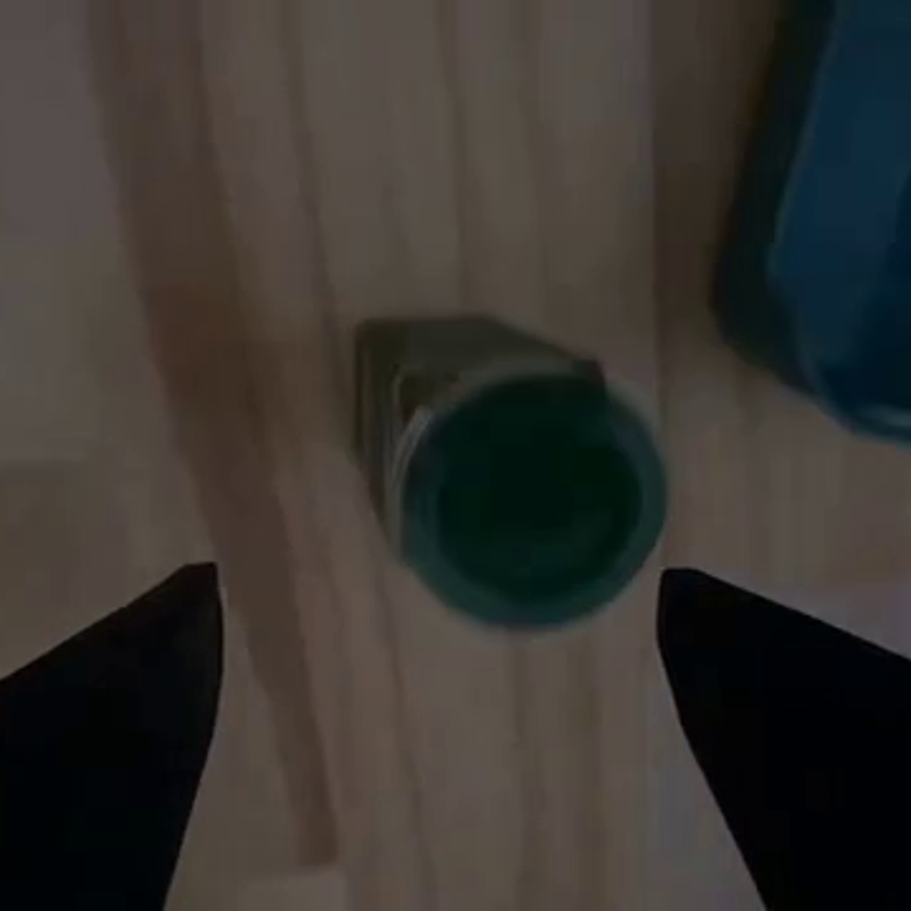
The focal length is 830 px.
**How far above or below the gripper's pointing line does the green-lidded jar sit in the in-hand camera? Say it as you would aloud.**
One centimetre up.

**how far left-right is the green-lidded jar relative to the hand
Say it as you would aloud.**
One centimetre to the right.

**What advance is still needed to bring the fingertips level with the green-lidded jar? Say it as you would aloud.**
Two centimetres.

